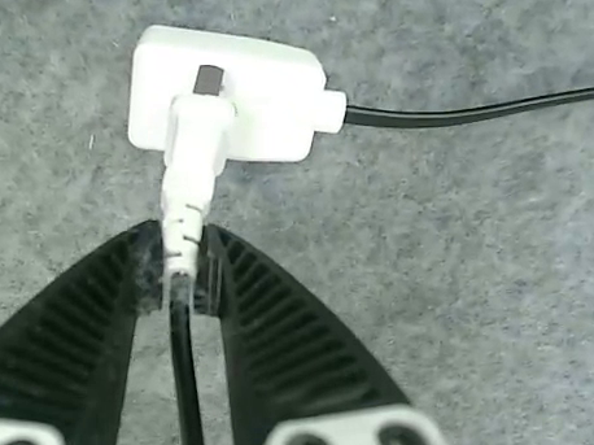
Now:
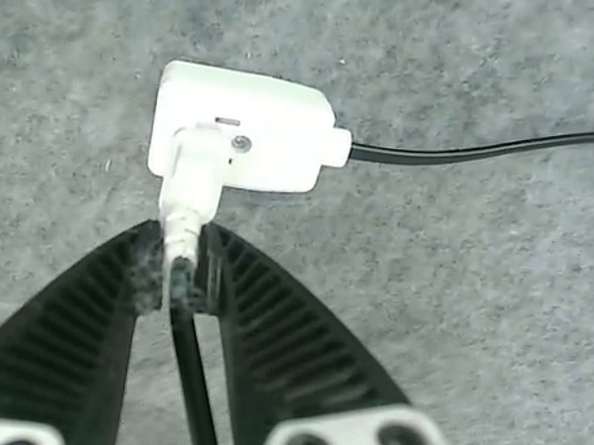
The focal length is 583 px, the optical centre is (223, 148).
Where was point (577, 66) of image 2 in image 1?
[593, 11]
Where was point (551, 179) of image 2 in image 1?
[572, 140]
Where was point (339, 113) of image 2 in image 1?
[331, 74]
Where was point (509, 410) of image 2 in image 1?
[536, 394]
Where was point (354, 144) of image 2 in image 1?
[350, 107]
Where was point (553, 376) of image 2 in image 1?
[583, 356]
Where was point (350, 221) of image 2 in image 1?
[352, 194]
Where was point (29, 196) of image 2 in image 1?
[11, 179]
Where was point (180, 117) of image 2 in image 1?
[162, 84]
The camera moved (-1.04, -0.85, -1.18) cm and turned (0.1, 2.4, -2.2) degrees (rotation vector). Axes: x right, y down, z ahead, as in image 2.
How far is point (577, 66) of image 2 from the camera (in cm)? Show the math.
In image 1: (593, 11)
Lens distortion: small
With the camera's turn undone = (593, 11) rotated by (-0.1, -2.4, 2.2) degrees = (564, 29)
Parallax in y = 29 - 66 = -37 px
Pixels from centre = 29 - 148 = -119 px
Depth = (focal length * move down - pixels from centre * move ahead) / parallax = (583 * (-0.85) - (-119) * (-1.18)) / (-37) = (-495.55 - 140.42) / (-37) = -635.97 / (-37) = 17.2 cm
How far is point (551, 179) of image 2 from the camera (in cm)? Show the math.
In image 1: (572, 140)
Lens distortion: small
With the camera's turn undone = (572, 140) rotated by (-0.1, -2.4, 2.2) degrees = (540, 154)
Parallax in y = 154 - 179 = -25 px
Pixels from centre = 154 - 148 = 6 px
Depth = (focal length * move down - pixels from centre * move ahead) / parallax = (583 * (-0.85) - 6 * (-1.18)) / (-25) = (-495.55 - (-7.08)) / (-25) = -488.47 / (-25) = 19.5 cm
